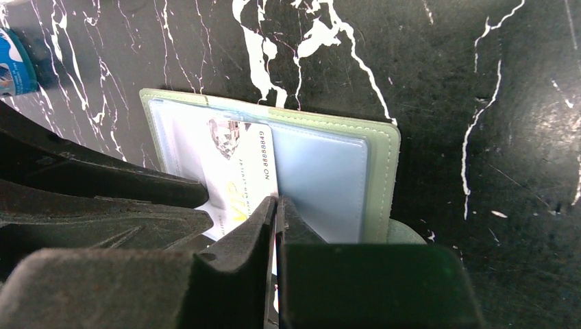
Prompt: How far away does pixel (60, 209) sit from the point where this was shot?
1) 121 mm
2) 207 mm
Response: 1

Prompt: How far away does pixel (151, 125) sit from the point where this was shot?
1) 121 mm
2) 191 mm
Response: 2

Prompt: How far away does pixel (289, 35) sit from the point where this was shot?
1) 224 mm
2) 120 mm
3) 64 mm
Response: 2

Prompt: How far away does pixel (127, 184) sit from the point where this was shot?
1) 158 mm
2) 291 mm
3) 985 mm
4) 536 mm
Response: 1

Prompt: How far away does pixel (342, 152) sit from the point where this was shot?
1) 209 mm
2) 124 mm
Response: 2

Prompt: How far away does pixel (302, 45) sit from the point where this was shot?
1) 118 mm
2) 194 mm
Response: 1

Prompt: How distant is pixel (151, 125) from pixel (127, 184)?
1) 49 mm
2) 84 mm
Response: 1

